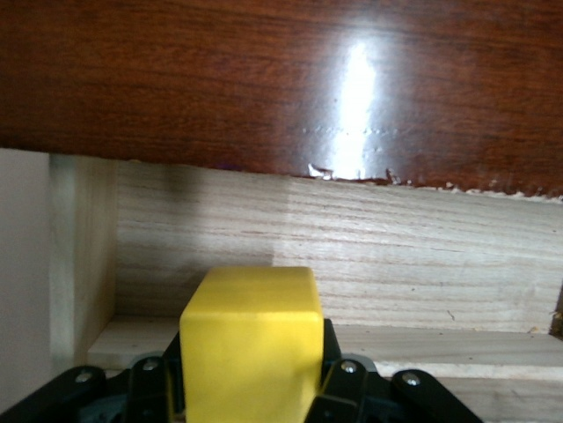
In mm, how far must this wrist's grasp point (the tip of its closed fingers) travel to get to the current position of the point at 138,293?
81

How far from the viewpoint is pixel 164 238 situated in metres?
0.19

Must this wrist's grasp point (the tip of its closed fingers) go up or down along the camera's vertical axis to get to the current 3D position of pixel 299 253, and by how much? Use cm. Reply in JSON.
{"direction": "up", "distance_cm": 3.6}

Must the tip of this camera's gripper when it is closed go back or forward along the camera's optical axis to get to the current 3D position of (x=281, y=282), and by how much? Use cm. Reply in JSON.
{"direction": "back", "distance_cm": 1.8}

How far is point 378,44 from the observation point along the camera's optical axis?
106 mm

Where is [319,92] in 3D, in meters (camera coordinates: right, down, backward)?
(0.011, -0.037, -0.106)

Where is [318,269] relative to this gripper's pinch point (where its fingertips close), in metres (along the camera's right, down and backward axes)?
(0.032, -0.026, -0.044)

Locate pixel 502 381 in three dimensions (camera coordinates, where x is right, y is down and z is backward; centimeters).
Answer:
(12.4, 9.5, -19.1)

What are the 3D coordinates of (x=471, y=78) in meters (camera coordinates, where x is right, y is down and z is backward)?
(0.062, -0.044, -0.112)

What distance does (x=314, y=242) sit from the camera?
0.20 m

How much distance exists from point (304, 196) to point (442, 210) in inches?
3.50

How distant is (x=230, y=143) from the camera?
10.4 centimetres

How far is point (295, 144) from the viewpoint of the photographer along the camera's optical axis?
0.11 metres

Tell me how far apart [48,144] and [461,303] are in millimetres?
240

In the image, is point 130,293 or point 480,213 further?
point 480,213

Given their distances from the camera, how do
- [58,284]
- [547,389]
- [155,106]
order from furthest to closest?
1. [547,389]
2. [58,284]
3. [155,106]

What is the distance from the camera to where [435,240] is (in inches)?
8.46

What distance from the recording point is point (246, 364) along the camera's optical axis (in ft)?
0.39

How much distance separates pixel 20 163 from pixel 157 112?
0.18m

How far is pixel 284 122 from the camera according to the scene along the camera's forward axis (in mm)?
106

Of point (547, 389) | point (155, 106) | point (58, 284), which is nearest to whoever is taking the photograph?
point (155, 106)

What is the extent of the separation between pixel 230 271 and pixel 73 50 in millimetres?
102

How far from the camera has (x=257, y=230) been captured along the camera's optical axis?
0.20m

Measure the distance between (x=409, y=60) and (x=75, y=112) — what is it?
0.10 metres

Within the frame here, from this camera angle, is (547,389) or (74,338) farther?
(547,389)

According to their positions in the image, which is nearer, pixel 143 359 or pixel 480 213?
pixel 143 359

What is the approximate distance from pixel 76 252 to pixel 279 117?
0.341 feet
